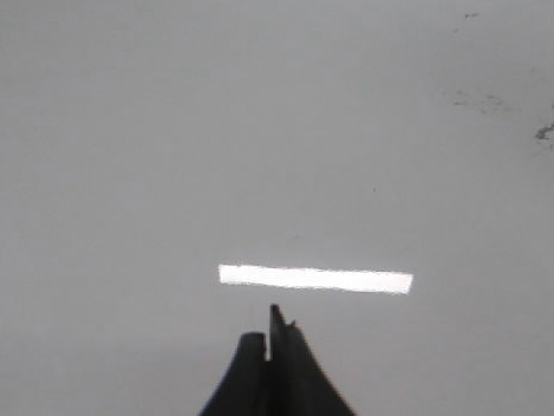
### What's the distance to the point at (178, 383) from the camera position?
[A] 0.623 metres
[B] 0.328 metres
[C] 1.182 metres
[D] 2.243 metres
[B] 0.328 metres

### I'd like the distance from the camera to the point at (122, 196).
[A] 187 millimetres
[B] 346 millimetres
[B] 346 millimetres

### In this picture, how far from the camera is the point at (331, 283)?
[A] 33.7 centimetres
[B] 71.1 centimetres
[A] 33.7 centimetres

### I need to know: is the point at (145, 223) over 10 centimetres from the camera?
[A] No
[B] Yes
[B] Yes

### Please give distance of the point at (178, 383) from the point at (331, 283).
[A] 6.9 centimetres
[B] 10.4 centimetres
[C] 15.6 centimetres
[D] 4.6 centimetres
[B] 10.4 centimetres

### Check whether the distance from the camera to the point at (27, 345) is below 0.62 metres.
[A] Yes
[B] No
[A] Yes

